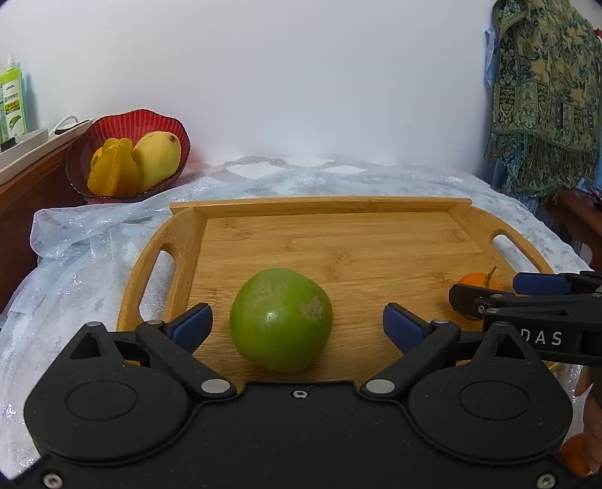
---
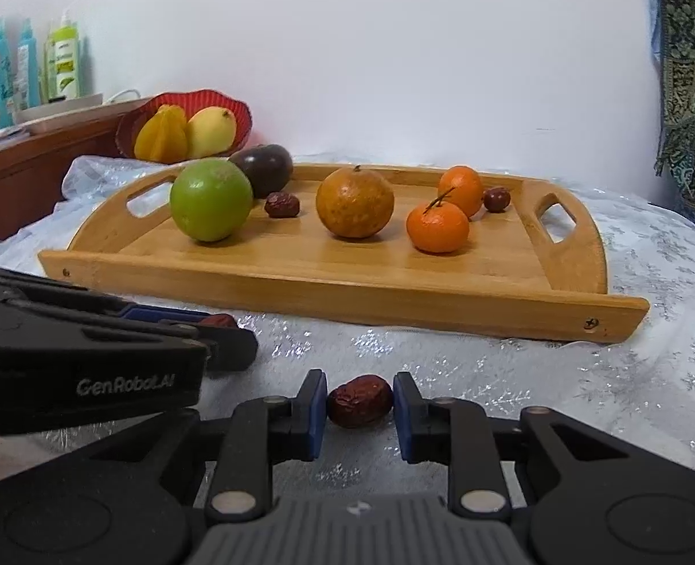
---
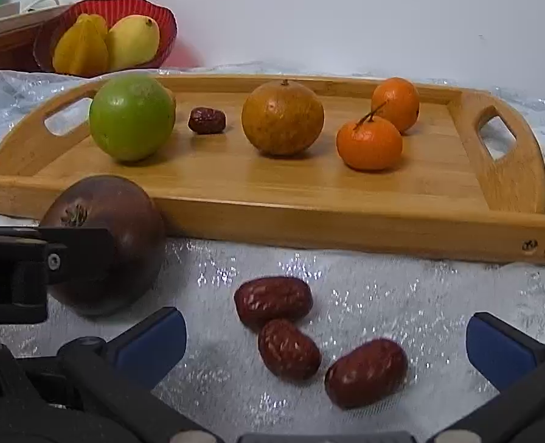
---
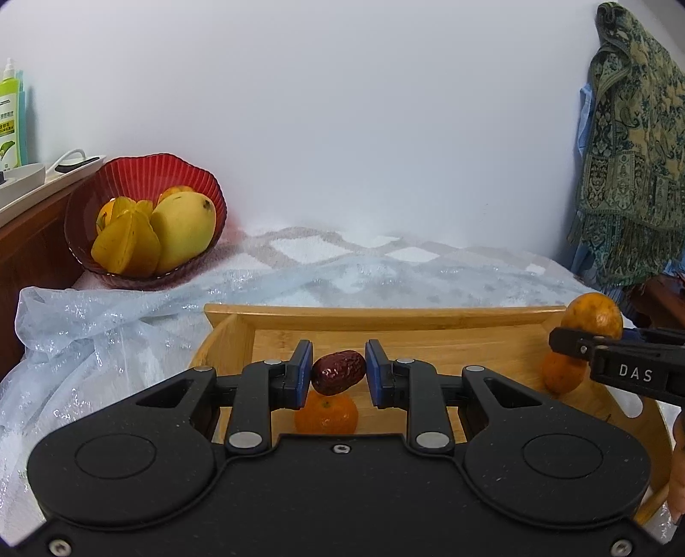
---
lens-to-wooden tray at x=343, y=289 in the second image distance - 8.2 inches.
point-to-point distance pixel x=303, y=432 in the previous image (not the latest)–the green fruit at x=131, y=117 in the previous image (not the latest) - 8.4 inches.
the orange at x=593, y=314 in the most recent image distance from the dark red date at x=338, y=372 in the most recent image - 7.2 inches.
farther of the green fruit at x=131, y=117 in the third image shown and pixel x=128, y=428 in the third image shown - The green fruit at x=131, y=117 in the third image shown.
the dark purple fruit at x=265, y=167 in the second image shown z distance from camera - 14.7 inches.
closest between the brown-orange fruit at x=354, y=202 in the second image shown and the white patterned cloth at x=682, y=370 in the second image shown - The white patterned cloth.
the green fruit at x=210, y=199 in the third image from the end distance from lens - 10.6 inches.
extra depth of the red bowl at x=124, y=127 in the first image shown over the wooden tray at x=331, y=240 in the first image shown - 5.8 inches.
